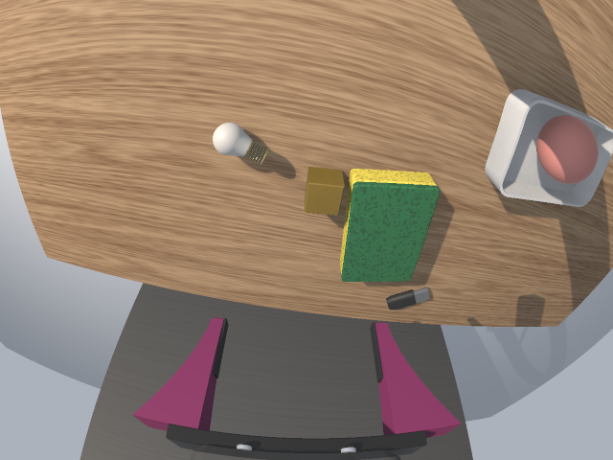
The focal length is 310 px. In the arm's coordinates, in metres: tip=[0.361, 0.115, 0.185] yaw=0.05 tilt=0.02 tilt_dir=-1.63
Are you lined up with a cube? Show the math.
Cube: pixel (324, 191)
Where the gripper would land: (304, 174)
Offset right in the picture ≈ 0.015 m
Offset up in the picture ≈ 0.002 m
Picture right, in the arm's axes = (cos(yaw), sin(yaw)) = (cos(0.05), sin(0.05)) = (0.999, 0.050)
Picture up, in the arm's axes = (-sin(yaw), cos(yaw)) = (-0.050, 0.999)
Move = offset right * picture right + offset up * picture up = 0.015 * (0.999, 0.050) + 0.002 * (-0.050, 0.999) = (0.015, 0.003) m
Goal = tip + move = (0.361, 0.115) + (0.015, 0.003) = (0.376, 0.118) m
Distance to move = sqrt(0.015^2 + 0.003^2) = 0.015 m
Lined up (within 0.02 m)? 0.015 < 0.02, so yes
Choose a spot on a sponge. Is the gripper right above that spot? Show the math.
Sponge: pixel (386, 224)
Where the gripper would land: (304, 174)
Offset right in the picture ≈ 0.067 m
Offset up in the picture ≈ -0.026 m
Picture right, in the arm's axes = (cos(yaw), sin(yaw)) = (cos(0.05), sin(0.05)) = (0.999, 0.050)
Picture up, in the arm's axes = (-sin(yaw), cos(yaw)) = (-0.050, 0.999)
Move = offset right * picture right + offset up * picture up = 0.067 * (0.999, 0.050) + (-0.026) * (-0.050, 0.999) = (0.068, -0.023) m
Goal = tip + move = (0.361, 0.115) + (0.068, -0.023) = (0.429, 0.092) m
Distance to move = sqrt(0.068^2 + (-0.023)^2) = 0.072 m
Lined up (within 0.02 m)? 0.072 >= 0.02, so no
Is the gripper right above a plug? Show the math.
Plug: pixel (407, 298)
Where the gripper would land: (304, 174)
Offset right in the picture ≈ 0.120 m
Offset up in the picture ≈ -0.142 m
Picture right, in the arm's axes = (cos(yaw), sin(yaw)) = (cos(0.05), sin(0.05)) = (0.999, 0.050)
Picture up, in the arm's axes = (-sin(yaw), cos(yaw)) = (-0.050, 0.999)
Move = offset right * picture right + offset up * picture up = 0.120 * (0.999, 0.050) + (-0.142) * (-0.050, 0.999) = (0.127, -0.136) m
Goal = tip + move = (0.361, 0.115) + (0.127, -0.136) = (0.488, -0.021) m
Distance to move = sqrt(0.127^2 + (-0.136)^2) = 0.186 m
Lined up (within 0.02 m)? 0.186 >= 0.02, so no
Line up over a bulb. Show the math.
Bulb: pixel (238, 143)
Where the gripper would land: (304, 174)
Offset right in the picture ≈ -0.046 m
Offset up in the picture ≈ 0.035 m
Picture right, in the arm's axes = (cos(yaw), sin(yaw)) = (cos(0.05), sin(0.05)) = (0.999, 0.050)
Picture up, in the arm's axes = (-sin(yaw), cos(yaw)) = (-0.050, 0.999)
Move = offset right * picture right + offset up * picture up = -0.046 * (0.999, 0.050) + 0.035 * (-0.050, 0.999) = (-0.048, 0.033) m
Goal = tip + move = (0.361, 0.115) + (-0.048, 0.033) = (0.313, 0.148) m
Distance to move = sqrt((-0.048)^2 + 0.033^2) = 0.058 m
Lined up to begin with (within 0.02 m)? 0.058 >= 0.02, so no
